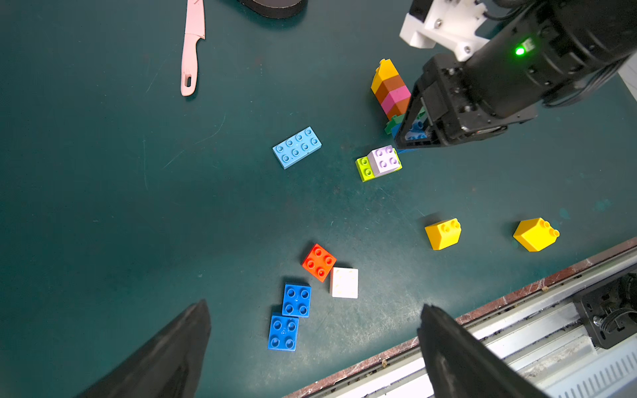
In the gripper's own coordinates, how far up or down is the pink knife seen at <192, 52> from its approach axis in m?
0.114 up
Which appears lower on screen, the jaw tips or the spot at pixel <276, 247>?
the jaw tips
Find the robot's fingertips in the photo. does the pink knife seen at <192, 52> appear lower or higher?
higher
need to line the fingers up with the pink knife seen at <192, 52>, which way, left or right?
left
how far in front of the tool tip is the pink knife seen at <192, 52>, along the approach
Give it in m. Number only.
0.323
